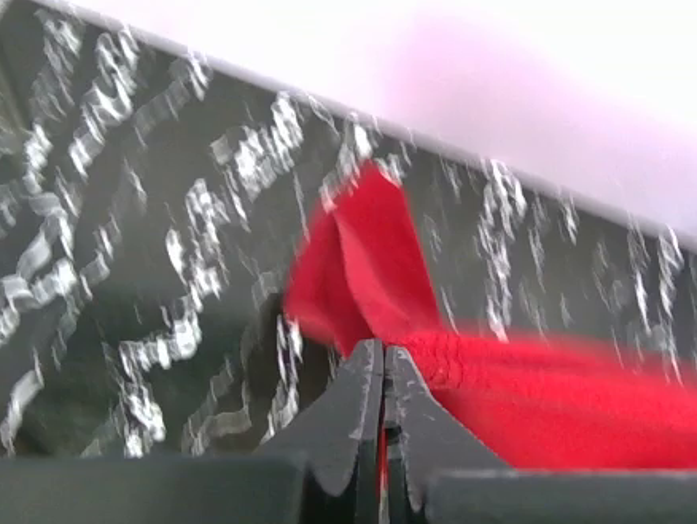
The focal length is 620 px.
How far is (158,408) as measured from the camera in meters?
0.500

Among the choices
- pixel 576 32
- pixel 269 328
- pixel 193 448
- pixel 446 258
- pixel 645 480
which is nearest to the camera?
pixel 645 480

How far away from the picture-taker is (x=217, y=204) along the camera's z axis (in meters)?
0.568

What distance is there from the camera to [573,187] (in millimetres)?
655

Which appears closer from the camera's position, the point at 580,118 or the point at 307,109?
the point at 580,118

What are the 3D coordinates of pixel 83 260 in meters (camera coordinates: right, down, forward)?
(-0.216, -0.001, 0.523)

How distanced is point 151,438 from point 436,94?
1.259 feet

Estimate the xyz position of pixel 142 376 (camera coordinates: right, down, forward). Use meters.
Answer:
(-0.164, 0.092, 0.505)

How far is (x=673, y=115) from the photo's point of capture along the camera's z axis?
0.512m

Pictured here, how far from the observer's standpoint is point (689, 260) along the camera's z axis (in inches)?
27.16

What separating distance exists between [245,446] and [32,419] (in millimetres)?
159

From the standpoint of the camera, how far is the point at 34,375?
19.15 inches

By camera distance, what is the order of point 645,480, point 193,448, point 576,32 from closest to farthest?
point 645,480 < point 576,32 < point 193,448

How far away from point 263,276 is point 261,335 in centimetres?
5.3

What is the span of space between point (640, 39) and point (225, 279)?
1.258ft

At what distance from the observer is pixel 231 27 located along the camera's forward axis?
56.2 centimetres

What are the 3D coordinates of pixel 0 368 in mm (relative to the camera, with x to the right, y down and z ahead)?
(-262, 81, 482)

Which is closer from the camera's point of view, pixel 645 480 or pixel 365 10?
pixel 645 480

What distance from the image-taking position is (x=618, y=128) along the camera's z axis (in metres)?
0.547

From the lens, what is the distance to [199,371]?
1.697 ft

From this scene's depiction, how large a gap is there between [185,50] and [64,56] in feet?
0.346

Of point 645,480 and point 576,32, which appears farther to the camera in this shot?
point 576,32

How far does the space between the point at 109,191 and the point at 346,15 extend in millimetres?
250
